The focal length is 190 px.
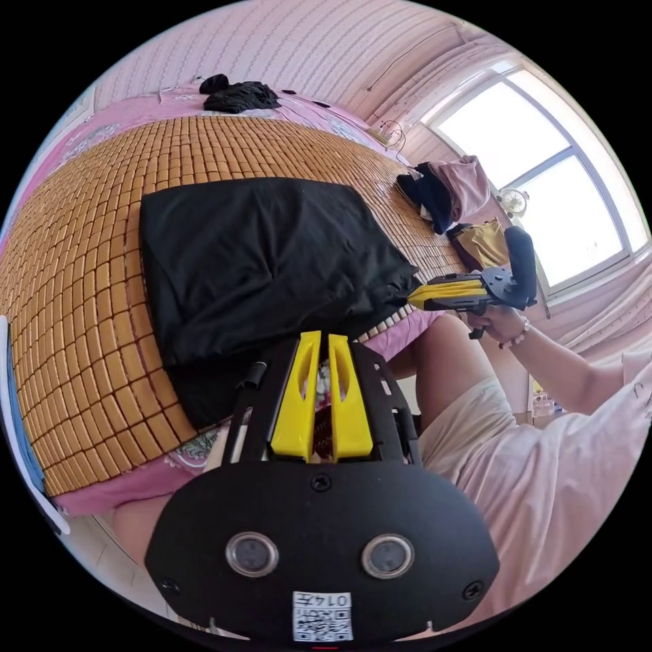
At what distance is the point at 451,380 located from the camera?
31.5 cm

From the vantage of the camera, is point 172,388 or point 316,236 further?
point 316,236

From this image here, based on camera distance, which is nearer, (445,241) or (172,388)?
(172,388)

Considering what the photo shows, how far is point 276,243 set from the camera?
22.9 cm

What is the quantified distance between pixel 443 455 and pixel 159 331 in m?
0.395

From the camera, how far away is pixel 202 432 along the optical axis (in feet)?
0.487

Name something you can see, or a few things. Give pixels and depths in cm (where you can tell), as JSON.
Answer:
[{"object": "bamboo mat", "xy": [75, 284]}, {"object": "window", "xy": [544, 176]}, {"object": "short-sleeve shirt", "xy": [265, 265], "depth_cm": 21.6}]

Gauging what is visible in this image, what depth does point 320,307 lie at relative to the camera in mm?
235

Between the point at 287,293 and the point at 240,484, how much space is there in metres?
0.203

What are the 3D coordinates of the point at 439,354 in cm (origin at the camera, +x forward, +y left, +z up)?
(36.8, -23.7, -4.5)

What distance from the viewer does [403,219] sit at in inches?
18.87

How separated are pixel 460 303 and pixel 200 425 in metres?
0.320

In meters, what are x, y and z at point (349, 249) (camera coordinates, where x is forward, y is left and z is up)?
(0.298, -0.035, 0.139)

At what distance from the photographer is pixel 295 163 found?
0.334 m

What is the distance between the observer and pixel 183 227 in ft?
0.561

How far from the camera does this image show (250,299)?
7.83 inches

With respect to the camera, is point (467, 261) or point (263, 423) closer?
point (263, 423)

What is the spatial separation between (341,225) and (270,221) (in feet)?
0.433
